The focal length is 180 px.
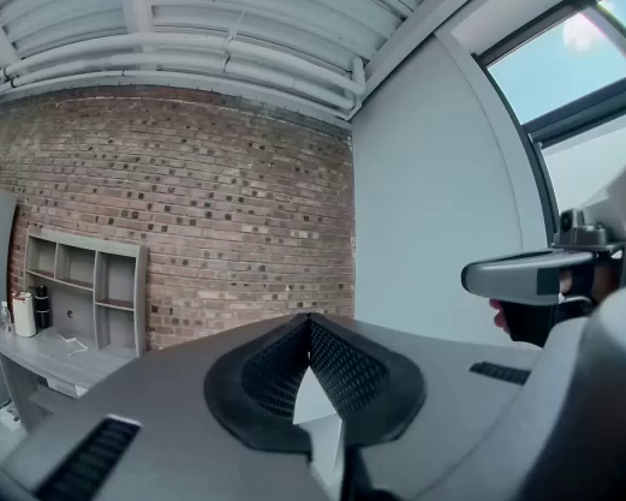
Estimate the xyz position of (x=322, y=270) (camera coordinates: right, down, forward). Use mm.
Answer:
(66, 142, 1257)

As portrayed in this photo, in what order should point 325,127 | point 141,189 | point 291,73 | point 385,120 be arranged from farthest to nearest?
point 325,127, point 385,120, point 291,73, point 141,189

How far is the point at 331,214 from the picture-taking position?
1.310 meters

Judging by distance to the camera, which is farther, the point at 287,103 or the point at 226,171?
the point at 287,103

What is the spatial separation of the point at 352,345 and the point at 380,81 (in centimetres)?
176.4

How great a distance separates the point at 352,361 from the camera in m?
0.071

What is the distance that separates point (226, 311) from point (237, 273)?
23.4 cm

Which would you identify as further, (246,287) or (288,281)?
(288,281)

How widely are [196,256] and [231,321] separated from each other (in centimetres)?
42.5

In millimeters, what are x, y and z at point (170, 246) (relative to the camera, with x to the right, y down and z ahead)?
(-797, -2, 860)

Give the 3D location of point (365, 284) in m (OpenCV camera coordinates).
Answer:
(0.378, 0.246, 1.286)

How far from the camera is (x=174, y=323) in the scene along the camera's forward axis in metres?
0.850

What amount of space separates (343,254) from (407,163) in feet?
2.505

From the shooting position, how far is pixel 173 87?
814mm

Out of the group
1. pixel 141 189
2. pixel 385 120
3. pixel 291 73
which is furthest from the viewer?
pixel 385 120

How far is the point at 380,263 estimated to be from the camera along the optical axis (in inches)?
46.75

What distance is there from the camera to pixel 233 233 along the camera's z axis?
1.017 metres

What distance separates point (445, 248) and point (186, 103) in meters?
1.876

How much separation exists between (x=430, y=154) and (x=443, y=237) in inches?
19.45

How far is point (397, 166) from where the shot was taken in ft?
3.535

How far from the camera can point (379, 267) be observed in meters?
1.197

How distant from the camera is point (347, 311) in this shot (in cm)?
132.6

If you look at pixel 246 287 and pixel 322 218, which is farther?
pixel 322 218
